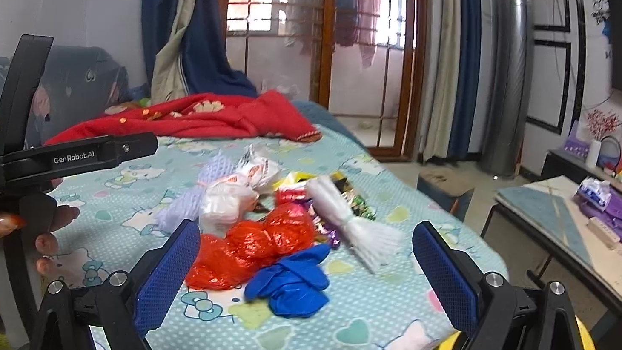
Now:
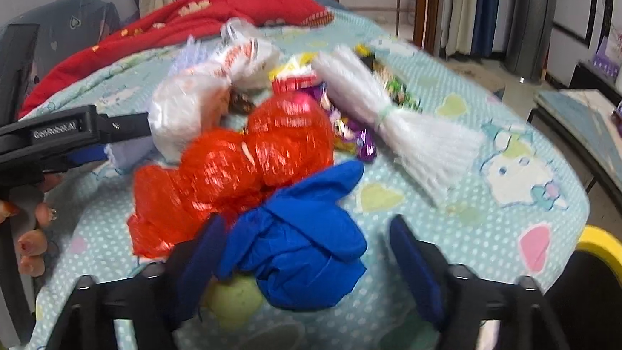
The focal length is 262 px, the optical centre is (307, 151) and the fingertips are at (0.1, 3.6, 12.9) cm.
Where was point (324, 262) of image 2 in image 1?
[308, 289]
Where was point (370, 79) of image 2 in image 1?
[340, 198]
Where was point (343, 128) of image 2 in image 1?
[320, 227]
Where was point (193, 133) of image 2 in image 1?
[233, 220]
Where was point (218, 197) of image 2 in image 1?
[252, 256]
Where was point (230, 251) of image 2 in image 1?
[256, 284]
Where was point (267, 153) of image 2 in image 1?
[279, 237]
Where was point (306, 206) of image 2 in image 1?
[299, 264]
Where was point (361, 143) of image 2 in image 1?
[331, 237]
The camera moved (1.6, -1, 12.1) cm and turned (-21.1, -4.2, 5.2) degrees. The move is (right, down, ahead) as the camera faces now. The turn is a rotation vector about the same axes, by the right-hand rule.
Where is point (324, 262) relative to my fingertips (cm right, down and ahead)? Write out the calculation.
Same point in image 1: (308, 289)
Lens distortion: too large to triangulate
Depth ≈ 10.1 cm
Right of the camera ≈ 0.7 cm
Down from the camera ≈ 4.6 cm
From the fingertips = (right, down, depth) - fingertips = (0.7, 4.6, 10.1) - (0.1, 3.6, 12.9) = (0.6, 1.0, -2.8) cm
Between the fingers? maybe
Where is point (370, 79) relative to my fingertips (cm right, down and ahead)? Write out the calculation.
Same point in image 1: (340, 198)
Lens distortion: too large to triangulate
Depth ≈ 18.4 cm
Right of the camera ≈ 4.7 cm
Down from the camera ≈ -5.3 cm
From the fingertips = (right, down, depth) - fingertips = (4.7, -5.3, 18.4) - (0.1, 3.6, 12.9) = (4.6, -8.9, 5.5) cm
Between the fingers? no
